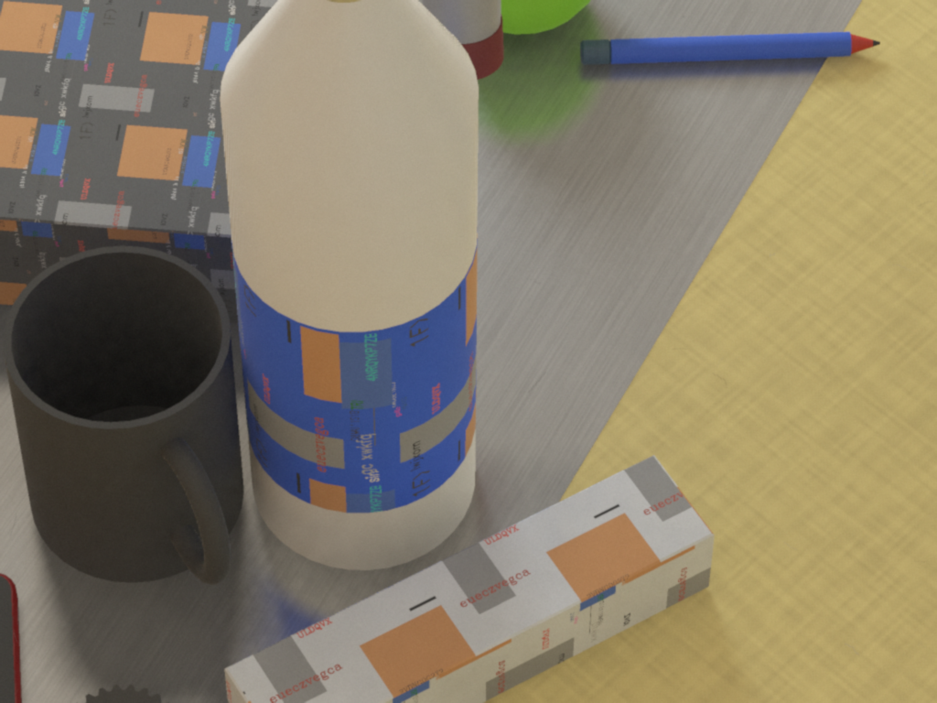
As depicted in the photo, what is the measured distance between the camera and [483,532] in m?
1.375

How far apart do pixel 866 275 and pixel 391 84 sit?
347 mm

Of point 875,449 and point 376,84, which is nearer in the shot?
point 376,84

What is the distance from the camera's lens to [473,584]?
131.6 cm

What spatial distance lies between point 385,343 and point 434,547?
0.482 ft

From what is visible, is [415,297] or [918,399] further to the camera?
[918,399]

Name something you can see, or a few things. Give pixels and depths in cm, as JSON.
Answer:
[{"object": "mug", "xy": [120, 368], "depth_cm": 138.4}]

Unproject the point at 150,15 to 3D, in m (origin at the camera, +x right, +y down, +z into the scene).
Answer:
(-0.131, -0.138, 1.455)

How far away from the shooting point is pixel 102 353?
137.3cm

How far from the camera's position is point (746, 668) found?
1.339m

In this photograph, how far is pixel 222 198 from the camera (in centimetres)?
139.8

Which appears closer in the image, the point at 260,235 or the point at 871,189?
the point at 260,235

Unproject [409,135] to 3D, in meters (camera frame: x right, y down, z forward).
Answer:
(-0.020, -0.072, 1.174)

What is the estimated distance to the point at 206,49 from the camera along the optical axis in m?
1.444

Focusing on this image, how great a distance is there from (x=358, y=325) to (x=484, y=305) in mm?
209

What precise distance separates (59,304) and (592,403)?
0.221 metres

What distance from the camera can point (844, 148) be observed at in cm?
149.0

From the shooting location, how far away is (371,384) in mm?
1266
